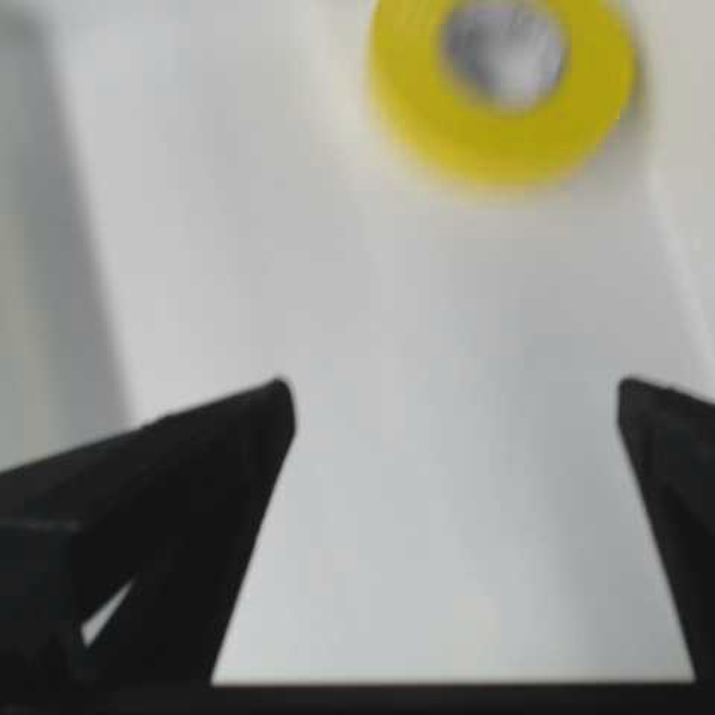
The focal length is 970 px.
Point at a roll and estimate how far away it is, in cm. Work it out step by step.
Location: (505, 82)
Opposite edges: (373, 92), (633, 92)
Apparent span = 633 - 373 = 260 px
True span ≈ 7.1 cm
Distance = focal length · true span / apparent span = 970 · 7.1 / 260 = 26.5 cm
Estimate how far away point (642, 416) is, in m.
0.142
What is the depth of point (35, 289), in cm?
25.0
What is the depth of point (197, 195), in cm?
26.3
